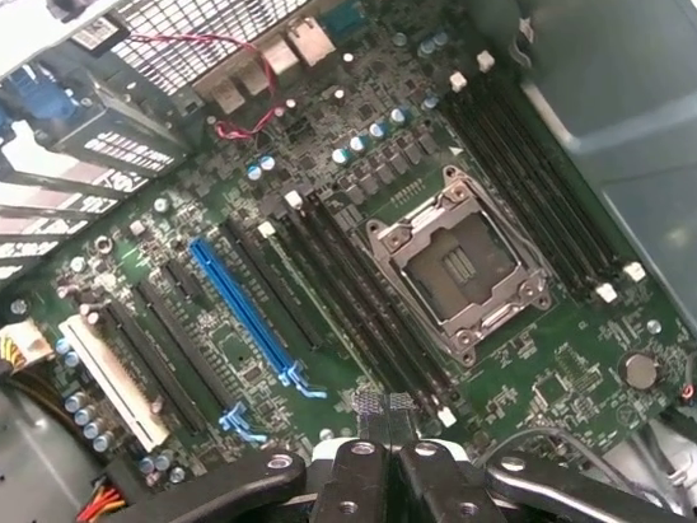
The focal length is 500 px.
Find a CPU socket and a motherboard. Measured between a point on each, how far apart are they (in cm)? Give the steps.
CPU socket: at (457, 258), depth ≈ 29.5 cm
Motherboard: at (403, 239), depth ≈ 29.2 cm
Difference in the image plane ≈ 3.4 cm
Depth difference = 29.5 − 29.2 = 0.3 cm
Distance = √(difference in the image plane² + depth difference²) = √(3.4² + 0.3²) = 3.4 cm
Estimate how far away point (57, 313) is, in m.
0.29
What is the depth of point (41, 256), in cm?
28.1
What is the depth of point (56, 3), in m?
0.14
